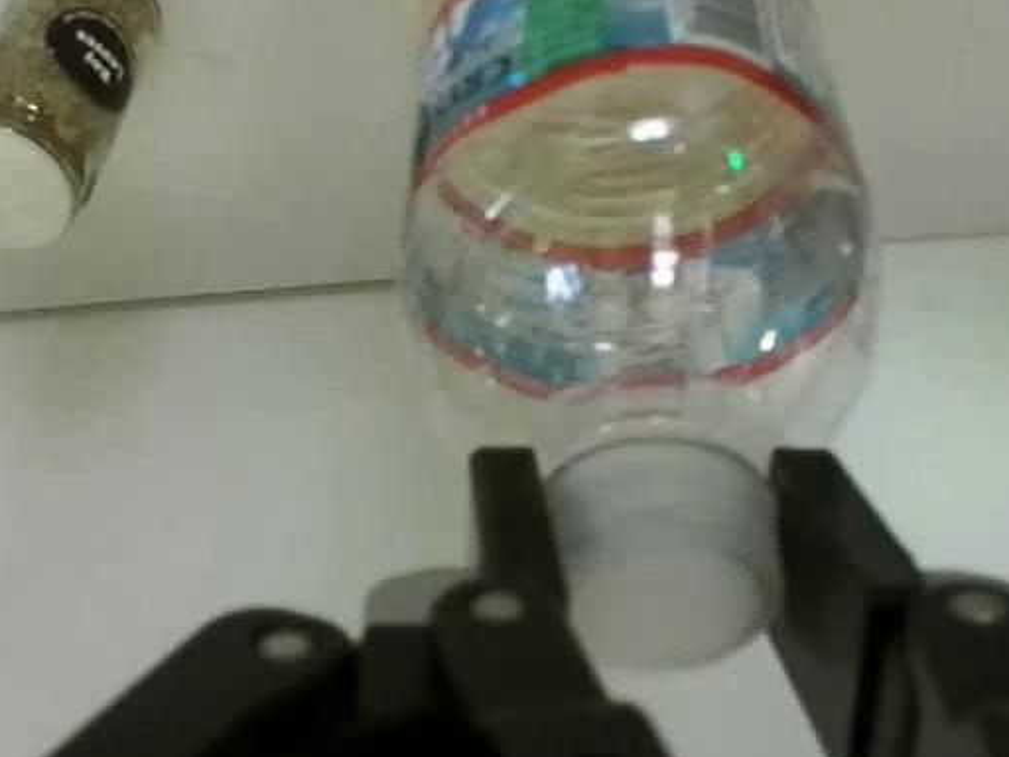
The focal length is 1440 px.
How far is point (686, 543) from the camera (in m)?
0.156
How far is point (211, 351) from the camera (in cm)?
49.8
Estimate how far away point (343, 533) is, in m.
0.427
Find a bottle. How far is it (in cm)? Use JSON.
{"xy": [641, 176], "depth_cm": 18.1}
